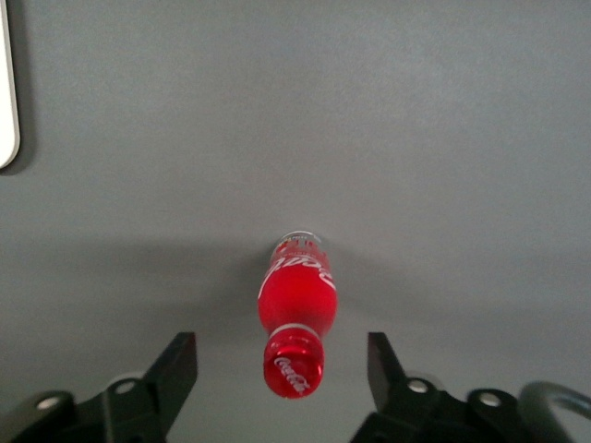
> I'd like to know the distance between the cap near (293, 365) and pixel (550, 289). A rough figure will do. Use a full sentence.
The straight-line distance between the cap near (293, 365) and pixel (550, 289) is 0.30 m.
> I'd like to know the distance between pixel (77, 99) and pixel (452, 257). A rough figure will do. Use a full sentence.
The straight-line distance between pixel (77, 99) and pixel (452, 257) is 0.37 m.
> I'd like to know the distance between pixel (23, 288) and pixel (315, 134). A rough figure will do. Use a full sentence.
The straight-line distance between pixel (23, 288) and pixel (315, 134) is 0.31 m.
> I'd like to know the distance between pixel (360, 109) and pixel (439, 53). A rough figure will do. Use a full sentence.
The straight-line distance between pixel (360, 109) and pixel (439, 53) is 0.08 m.
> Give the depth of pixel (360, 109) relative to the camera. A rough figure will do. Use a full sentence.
As far as I can tell, pixel (360, 109) is 0.31 m from the camera.
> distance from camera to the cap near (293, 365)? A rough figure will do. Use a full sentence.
The picture puts the cap near (293, 365) at a depth of 0.17 m.
